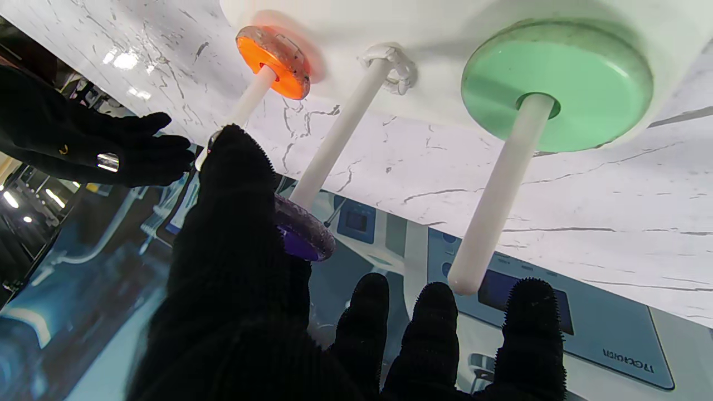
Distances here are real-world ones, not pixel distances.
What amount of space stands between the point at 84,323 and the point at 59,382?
0.434 ft

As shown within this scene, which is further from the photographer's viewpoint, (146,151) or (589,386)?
(589,386)

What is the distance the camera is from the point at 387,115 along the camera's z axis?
210mm

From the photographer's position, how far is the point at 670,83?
0.330 feet

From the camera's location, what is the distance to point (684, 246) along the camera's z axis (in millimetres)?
171

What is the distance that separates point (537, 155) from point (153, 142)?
1.137 feet

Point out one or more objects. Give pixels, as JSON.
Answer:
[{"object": "green ring", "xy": [557, 83]}, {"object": "orange ring", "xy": [274, 62]}, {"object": "purple ring", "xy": [306, 231]}]

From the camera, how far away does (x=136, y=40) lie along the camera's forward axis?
0.32 meters

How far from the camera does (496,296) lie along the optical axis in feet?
1.59

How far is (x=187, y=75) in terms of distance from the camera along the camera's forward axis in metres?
0.34

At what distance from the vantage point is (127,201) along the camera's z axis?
0.98m

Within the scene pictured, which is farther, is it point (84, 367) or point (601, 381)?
point (84, 367)

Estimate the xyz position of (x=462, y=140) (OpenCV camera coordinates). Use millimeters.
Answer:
(74, -44, 193)

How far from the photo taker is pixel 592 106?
9.9 centimetres

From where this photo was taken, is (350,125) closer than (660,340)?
Yes

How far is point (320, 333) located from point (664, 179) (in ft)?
1.60

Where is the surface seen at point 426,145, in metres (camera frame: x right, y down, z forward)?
(0.058, -0.046, 0.219)

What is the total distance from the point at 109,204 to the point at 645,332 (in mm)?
1329
